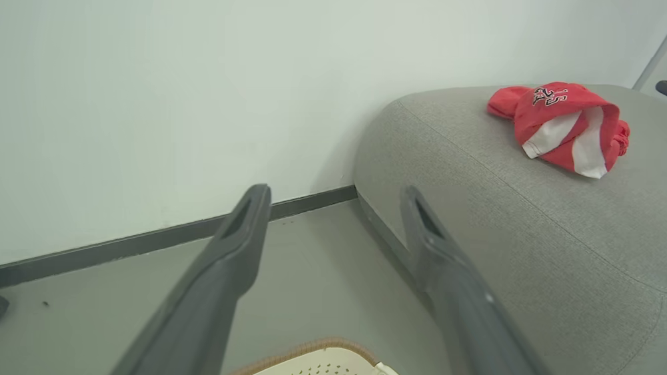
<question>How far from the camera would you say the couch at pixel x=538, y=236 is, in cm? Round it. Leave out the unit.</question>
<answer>41</answer>
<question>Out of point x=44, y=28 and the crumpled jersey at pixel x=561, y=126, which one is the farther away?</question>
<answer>crumpled jersey at pixel x=561, y=126</answer>
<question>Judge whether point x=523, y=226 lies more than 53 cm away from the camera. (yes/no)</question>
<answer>no</answer>
